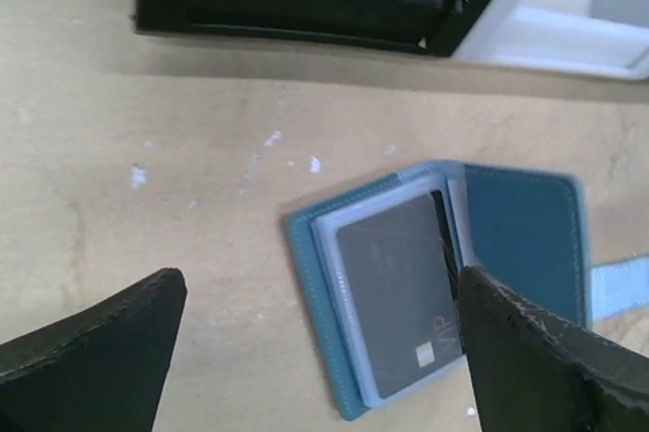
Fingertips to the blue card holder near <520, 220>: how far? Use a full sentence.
From the end effector fingertips to the blue card holder it is 105mm.
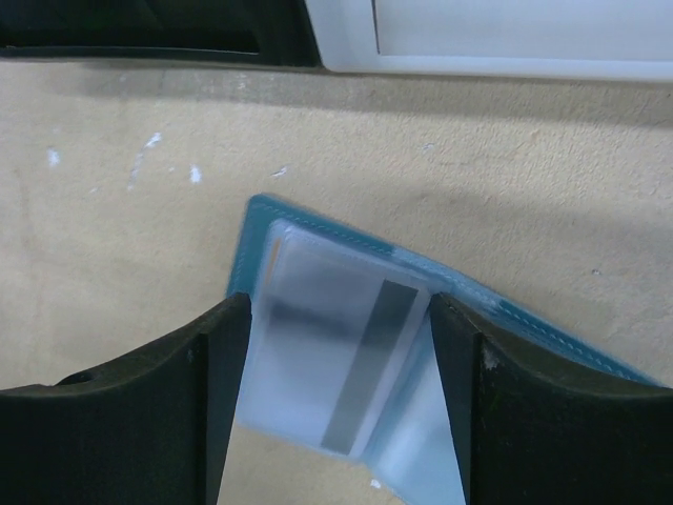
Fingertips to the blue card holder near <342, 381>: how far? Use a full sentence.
From the end effector fingertips to the blue card holder it is 45mm.
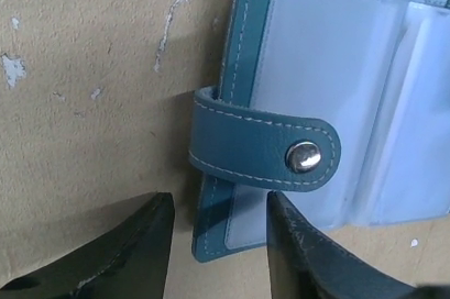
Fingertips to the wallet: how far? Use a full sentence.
From the end effector fingertips to the wallet it is 64mm.
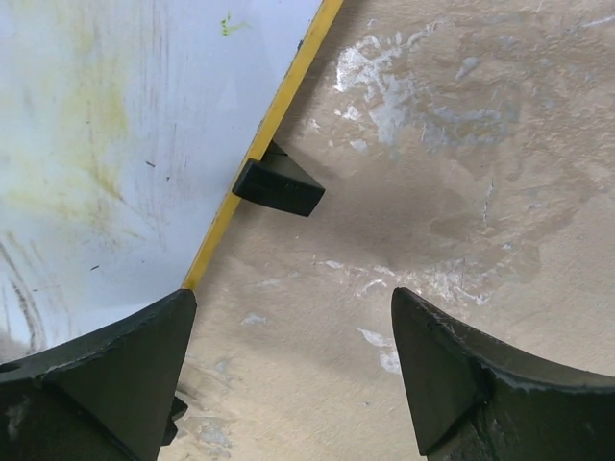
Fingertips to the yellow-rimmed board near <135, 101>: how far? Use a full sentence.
From the end effector fingertips to the yellow-rimmed board near <135, 101> it is 87mm.
